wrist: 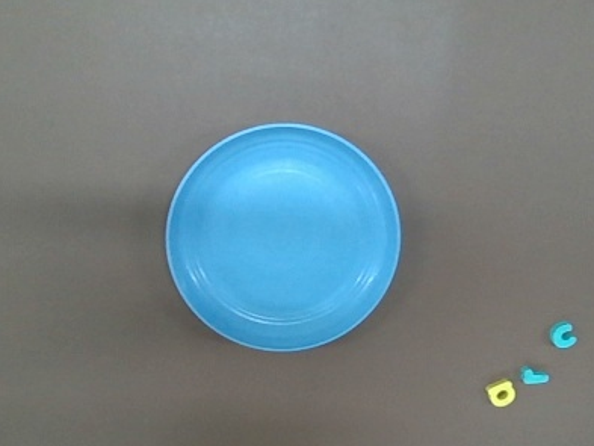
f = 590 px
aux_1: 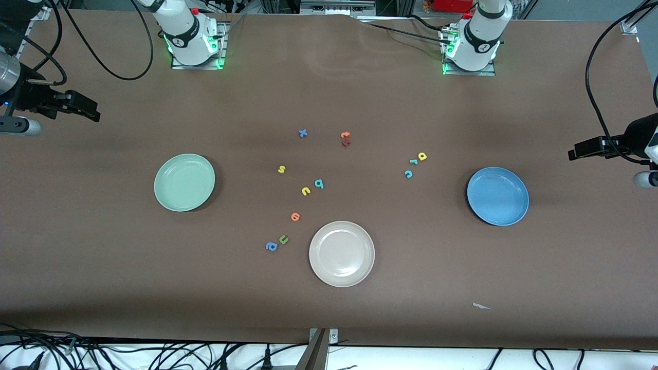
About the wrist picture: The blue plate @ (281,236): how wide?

7.8 in

